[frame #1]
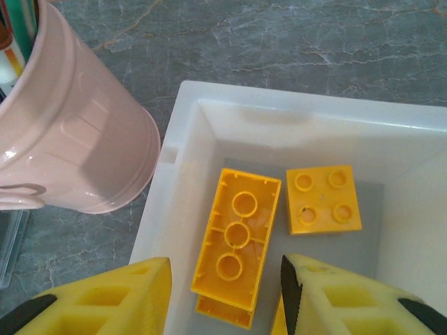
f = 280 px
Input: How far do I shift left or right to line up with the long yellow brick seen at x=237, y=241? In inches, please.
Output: 0.3 inches to the right
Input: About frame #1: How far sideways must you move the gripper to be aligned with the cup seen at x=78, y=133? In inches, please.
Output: 2.5 inches to the left
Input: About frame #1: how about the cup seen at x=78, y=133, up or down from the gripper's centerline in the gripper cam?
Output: Up
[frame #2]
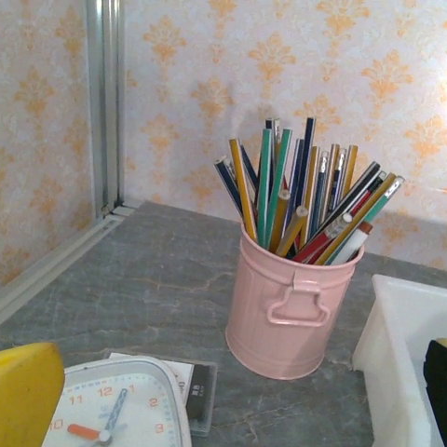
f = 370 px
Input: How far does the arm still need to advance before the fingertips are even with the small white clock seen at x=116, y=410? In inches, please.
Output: 2.9 inches
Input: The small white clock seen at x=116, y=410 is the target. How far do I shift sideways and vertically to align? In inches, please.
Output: 2.9 inches to the left, 4.7 inches down
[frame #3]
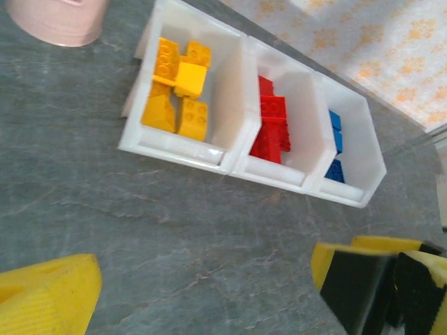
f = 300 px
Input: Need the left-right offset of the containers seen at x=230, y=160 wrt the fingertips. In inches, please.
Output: 0.7 inches to the left
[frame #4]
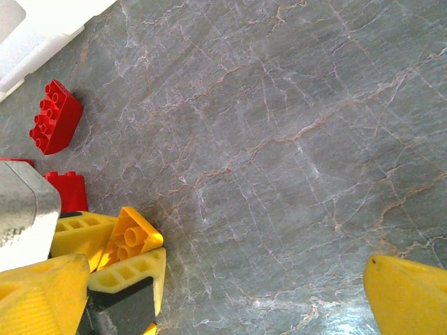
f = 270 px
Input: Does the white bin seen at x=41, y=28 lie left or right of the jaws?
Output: Left
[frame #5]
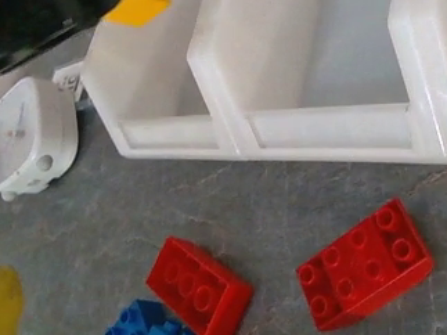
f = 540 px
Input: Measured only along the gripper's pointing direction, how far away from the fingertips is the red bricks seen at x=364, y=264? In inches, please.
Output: 4.4 inches
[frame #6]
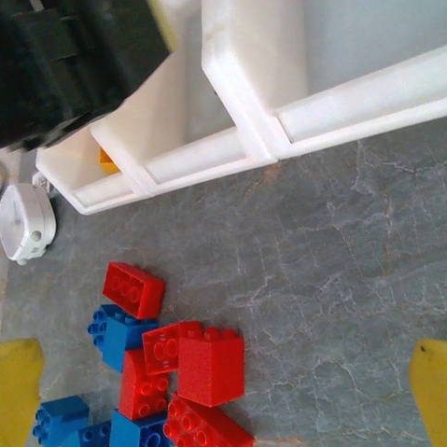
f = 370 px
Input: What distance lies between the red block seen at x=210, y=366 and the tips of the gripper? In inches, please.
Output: 5.6 inches
